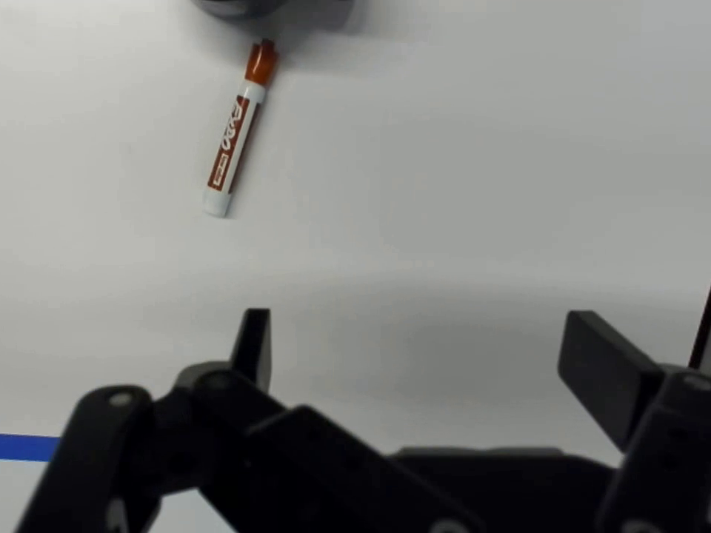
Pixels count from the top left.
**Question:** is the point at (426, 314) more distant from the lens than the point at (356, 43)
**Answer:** yep

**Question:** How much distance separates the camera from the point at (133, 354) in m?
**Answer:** 0.405

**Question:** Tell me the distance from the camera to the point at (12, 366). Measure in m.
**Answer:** 0.398

